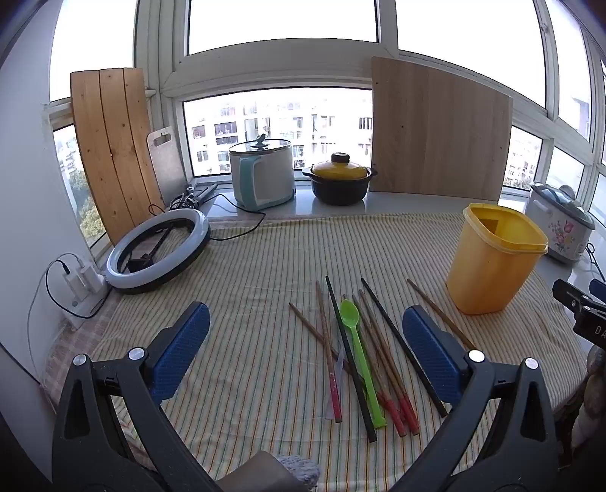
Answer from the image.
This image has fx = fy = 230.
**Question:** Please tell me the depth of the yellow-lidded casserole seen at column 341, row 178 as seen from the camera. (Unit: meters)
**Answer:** 0.544

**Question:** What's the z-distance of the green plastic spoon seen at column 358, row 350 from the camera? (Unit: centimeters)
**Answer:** 24.4

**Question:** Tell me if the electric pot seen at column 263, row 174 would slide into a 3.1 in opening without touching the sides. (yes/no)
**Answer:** no

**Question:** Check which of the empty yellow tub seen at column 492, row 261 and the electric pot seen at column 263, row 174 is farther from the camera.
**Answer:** electric pot

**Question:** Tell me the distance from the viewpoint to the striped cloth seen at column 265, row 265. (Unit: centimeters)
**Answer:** 39.6

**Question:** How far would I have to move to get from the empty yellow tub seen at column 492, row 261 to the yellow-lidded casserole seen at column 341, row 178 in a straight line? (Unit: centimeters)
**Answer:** 39.7

